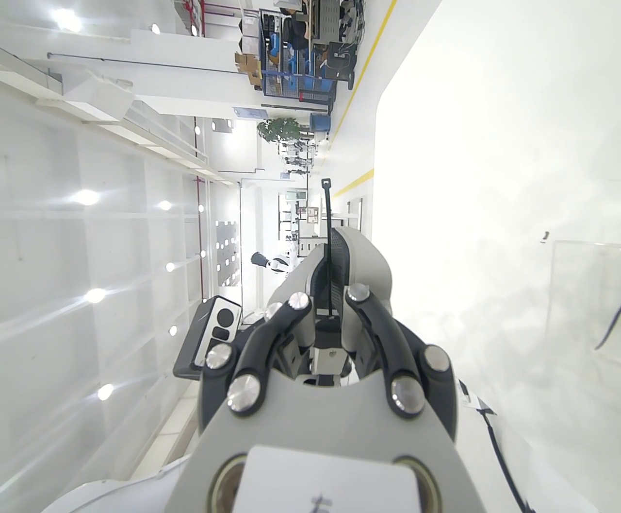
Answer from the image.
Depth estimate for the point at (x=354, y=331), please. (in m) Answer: ~0.091 m
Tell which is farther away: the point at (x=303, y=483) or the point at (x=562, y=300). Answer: the point at (x=562, y=300)
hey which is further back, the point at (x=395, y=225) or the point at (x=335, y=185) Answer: the point at (x=335, y=185)
